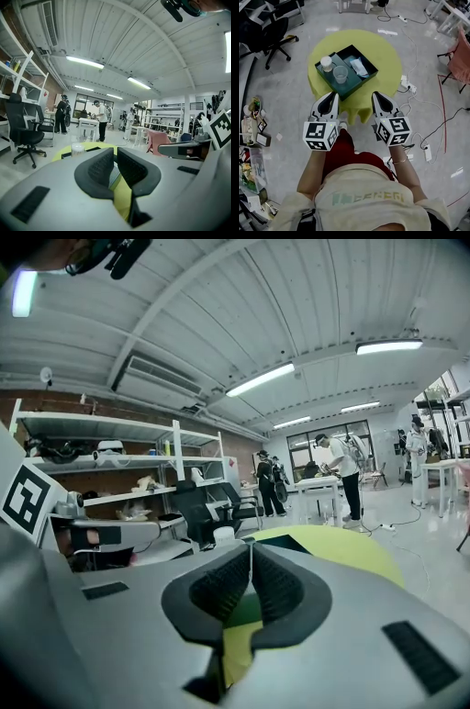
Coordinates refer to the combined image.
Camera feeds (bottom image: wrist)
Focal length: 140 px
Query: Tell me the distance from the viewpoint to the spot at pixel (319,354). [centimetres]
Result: The depth is 172.1 cm.
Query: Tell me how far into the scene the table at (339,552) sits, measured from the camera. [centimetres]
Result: Around 38.2 cm.
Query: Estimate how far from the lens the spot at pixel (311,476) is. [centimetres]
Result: The camera is 437.8 cm from the spot at pixel (311,476).
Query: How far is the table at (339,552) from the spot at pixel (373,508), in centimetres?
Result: My estimate is 292.3 cm.
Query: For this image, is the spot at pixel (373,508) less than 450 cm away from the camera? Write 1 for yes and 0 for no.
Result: 1
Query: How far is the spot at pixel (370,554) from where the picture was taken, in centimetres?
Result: It's about 30.0 cm away.
